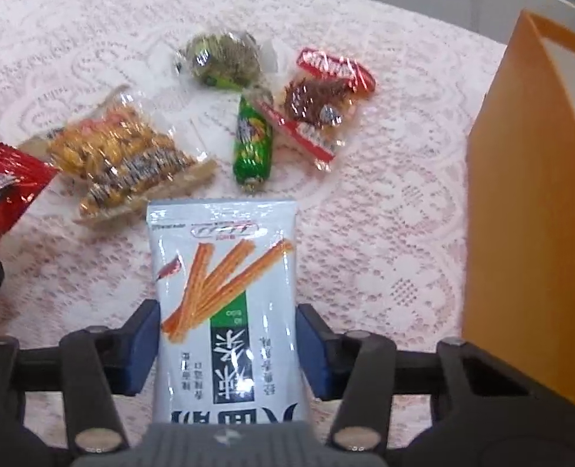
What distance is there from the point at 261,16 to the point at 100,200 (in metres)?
0.277

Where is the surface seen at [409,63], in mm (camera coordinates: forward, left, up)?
(377, -117, 155)

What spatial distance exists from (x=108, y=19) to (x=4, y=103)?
15.2 centimetres

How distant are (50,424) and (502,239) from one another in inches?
8.78

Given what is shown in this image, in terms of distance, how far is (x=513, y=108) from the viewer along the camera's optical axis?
0.733 feet

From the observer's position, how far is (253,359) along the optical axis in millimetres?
132

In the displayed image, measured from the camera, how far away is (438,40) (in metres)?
0.424

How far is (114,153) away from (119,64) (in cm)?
13.6

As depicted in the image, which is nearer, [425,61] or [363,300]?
[363,300]

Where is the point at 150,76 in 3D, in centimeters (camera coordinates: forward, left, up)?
(31.2, 10.4, 12.1)

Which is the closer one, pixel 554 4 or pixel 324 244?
pixel 324 244

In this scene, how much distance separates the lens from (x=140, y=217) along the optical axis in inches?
9.04

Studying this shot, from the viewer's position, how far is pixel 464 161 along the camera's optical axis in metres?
0.299

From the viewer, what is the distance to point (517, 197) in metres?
0.191

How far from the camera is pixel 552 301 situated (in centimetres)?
13.6

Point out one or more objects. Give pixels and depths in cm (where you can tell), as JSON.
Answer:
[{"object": "tall orange cardboard box", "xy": [541, 223], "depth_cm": 16.1}, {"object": "clear peanut bag", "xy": [124, 159]}]

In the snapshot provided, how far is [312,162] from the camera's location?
10.73 inches
